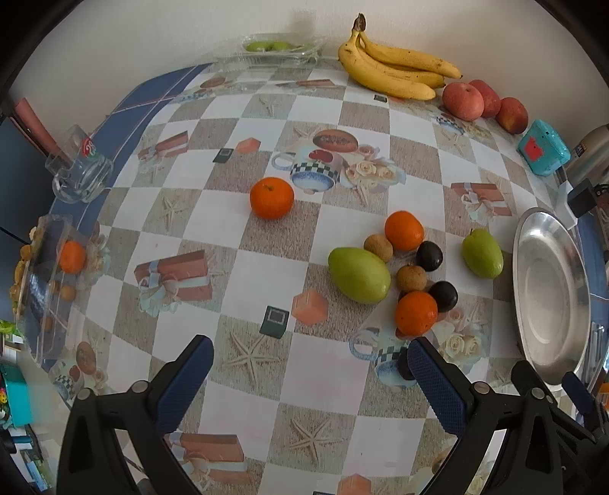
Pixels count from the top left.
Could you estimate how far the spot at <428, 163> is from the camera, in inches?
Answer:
9.1 inches
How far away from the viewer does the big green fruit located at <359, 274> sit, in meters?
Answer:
0.163 meters
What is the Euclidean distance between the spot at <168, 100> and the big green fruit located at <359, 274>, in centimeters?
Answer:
46.6 centimeters
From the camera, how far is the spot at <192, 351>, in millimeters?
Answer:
86 millimeters
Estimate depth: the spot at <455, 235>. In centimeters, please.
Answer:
20.8 centimeters
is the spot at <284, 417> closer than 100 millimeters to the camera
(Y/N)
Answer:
N
